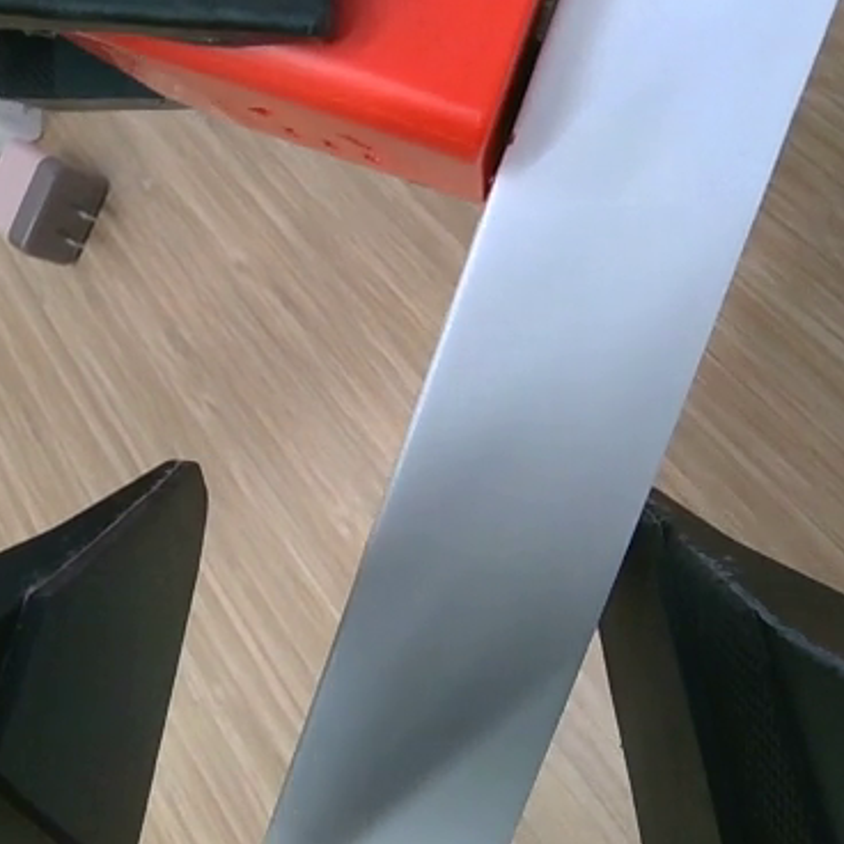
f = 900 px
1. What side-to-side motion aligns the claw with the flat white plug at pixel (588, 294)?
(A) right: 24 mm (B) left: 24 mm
A
